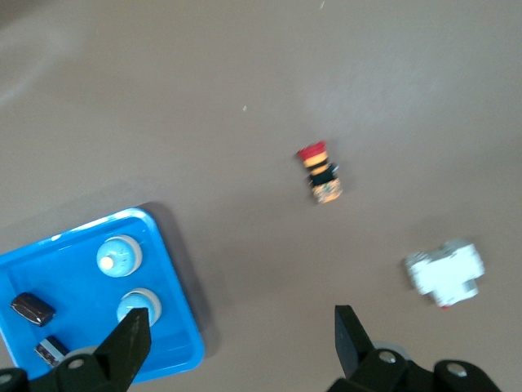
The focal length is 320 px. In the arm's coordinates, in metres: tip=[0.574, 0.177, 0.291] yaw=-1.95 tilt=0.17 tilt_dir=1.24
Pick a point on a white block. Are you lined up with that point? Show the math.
White block: at (445, 273)
Where the gripper would land: (288, 213)
Error right in the picture ~ 0.206 m
Error up in the picture ~ -0.070 m
Picture right, in the arm's axes = (cos(yaw), sin(yaw)) = (cos(-1.95), sin(-1.95)) = (-0.370, -0.929)
Picture up, in the arm's axes = (-sin(yaw), cos(yaw)) = (0.929, -0.370)
Move = error right * picture right + error up * picture up = 0.206 * (-0.370, -0.929) + (-0.070) * (0.929, -0.370) = (-0.141, -0.165) m
New position = tip + move = (0.574, 0.177) + (-0.141, -0.165) = (0.433, 0.012) m
Distance to move = sqrt((-0.141)**2 + (-0.165)**2) = 0.217 m
Lined up (within 0.02 m)? 0.217 >= 0.02, so no
